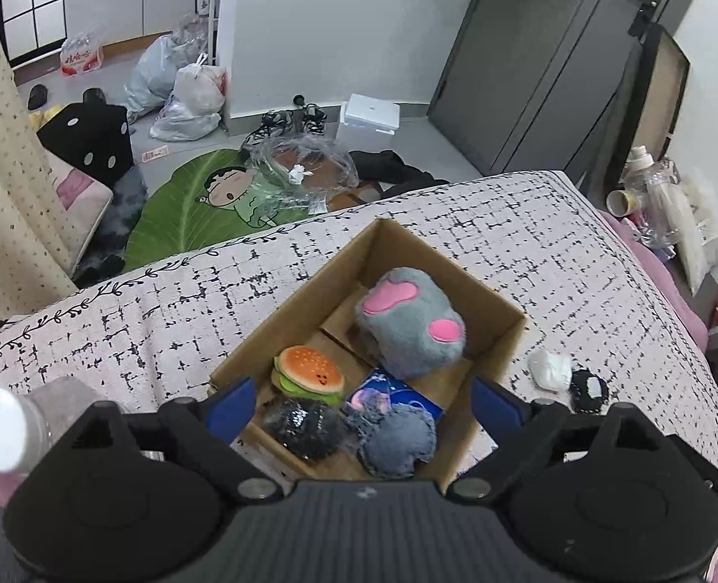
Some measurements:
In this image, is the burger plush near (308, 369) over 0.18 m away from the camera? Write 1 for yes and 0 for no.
1
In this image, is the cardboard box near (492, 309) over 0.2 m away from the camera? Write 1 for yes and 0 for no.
1
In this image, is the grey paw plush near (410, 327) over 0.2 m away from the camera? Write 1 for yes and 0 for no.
1
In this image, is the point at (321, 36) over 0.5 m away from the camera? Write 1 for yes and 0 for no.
1
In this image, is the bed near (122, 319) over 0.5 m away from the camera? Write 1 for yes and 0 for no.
0
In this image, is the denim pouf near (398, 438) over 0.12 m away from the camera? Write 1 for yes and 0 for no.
1
